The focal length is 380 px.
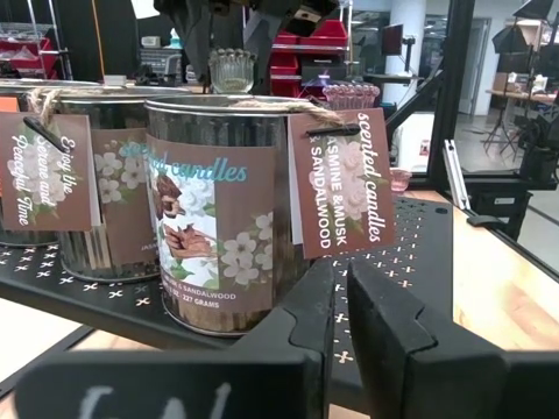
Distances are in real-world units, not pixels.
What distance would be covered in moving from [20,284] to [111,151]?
0.086m

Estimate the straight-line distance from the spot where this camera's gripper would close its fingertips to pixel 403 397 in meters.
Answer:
0.048

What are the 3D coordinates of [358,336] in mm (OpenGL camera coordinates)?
(19, -31, -91)

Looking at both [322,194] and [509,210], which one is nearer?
[322,194]

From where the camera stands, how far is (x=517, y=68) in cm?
408.0

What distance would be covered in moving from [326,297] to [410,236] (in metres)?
0.187

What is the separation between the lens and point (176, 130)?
135mm

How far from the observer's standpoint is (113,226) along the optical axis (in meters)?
0.190

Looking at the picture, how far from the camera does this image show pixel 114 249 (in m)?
0.195

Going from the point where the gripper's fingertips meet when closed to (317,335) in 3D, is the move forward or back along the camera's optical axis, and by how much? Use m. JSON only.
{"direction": "back", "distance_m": 0.045}

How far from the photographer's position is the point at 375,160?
0.133 m

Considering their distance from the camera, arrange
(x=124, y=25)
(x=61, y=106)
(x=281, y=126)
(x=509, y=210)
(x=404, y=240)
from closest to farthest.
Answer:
(x=281, y=126)
(x=61, y=106)
(x=404, y=240)
(x=509, y=210)
(x=124, y=25)

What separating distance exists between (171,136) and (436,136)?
75.6 cm

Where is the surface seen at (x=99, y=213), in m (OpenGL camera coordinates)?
(-0.083, -0.002, -0.181)

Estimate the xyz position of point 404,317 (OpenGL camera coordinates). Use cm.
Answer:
(2.3, -2.0, -6.8)

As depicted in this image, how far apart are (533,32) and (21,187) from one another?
213.08 inches

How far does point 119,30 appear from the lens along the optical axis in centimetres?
403.3

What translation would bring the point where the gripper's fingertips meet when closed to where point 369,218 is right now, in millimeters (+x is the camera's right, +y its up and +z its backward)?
(14, 17, -27)

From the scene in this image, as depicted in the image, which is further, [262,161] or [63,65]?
[63,65]

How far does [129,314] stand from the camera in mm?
173

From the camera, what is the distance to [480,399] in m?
0.038

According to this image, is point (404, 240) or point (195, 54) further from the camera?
point (195, 54)

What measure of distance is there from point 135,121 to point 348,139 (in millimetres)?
104

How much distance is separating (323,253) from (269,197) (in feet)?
0.091

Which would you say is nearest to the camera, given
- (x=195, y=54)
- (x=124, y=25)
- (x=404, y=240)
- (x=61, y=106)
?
(x=61, y=106)

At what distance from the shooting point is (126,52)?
4109 mm

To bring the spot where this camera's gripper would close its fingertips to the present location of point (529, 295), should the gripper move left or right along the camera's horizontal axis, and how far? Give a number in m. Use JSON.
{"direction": "right", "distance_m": 0.273}
